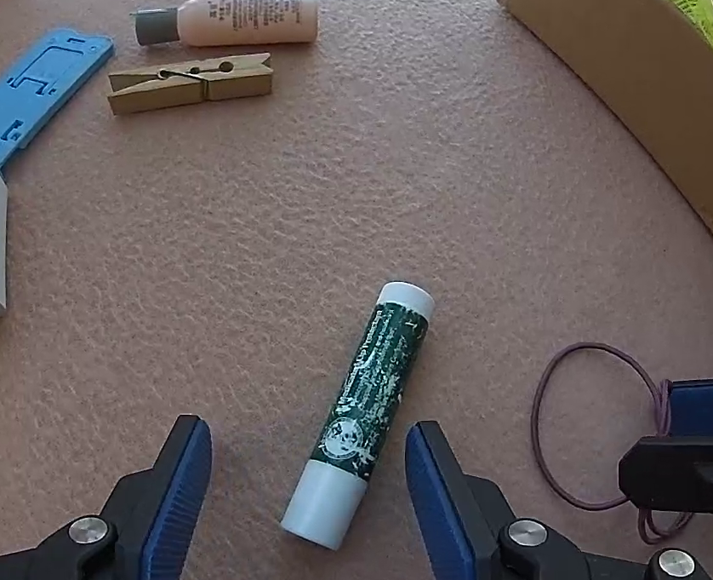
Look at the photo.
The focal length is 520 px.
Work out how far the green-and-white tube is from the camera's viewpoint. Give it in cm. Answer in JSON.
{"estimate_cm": 12.4}
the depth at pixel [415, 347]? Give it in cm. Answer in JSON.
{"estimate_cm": 13.6}
